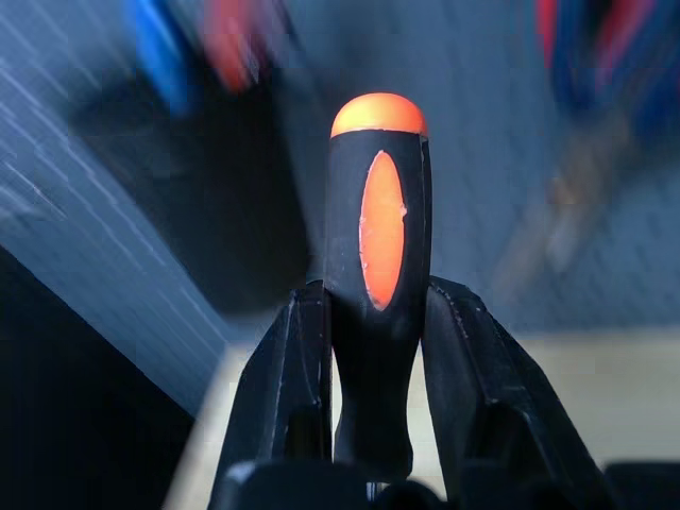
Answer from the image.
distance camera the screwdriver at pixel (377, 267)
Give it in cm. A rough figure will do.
roughly 9 cm
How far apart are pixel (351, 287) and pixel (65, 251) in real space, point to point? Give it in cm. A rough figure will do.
roughly 36 cm
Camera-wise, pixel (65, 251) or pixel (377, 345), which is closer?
pixel (377, 345)
